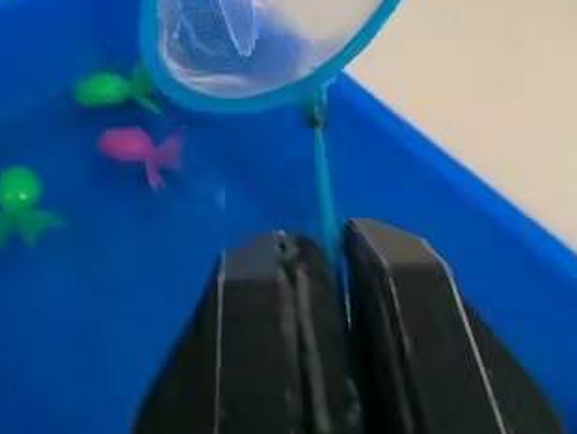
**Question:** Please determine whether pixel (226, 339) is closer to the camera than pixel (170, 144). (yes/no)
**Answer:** Yes

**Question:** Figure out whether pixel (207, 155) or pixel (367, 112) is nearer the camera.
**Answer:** pixel (367, 112)

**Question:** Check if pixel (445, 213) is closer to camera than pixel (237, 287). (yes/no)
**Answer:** No

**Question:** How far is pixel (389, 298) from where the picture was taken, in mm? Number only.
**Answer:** 70

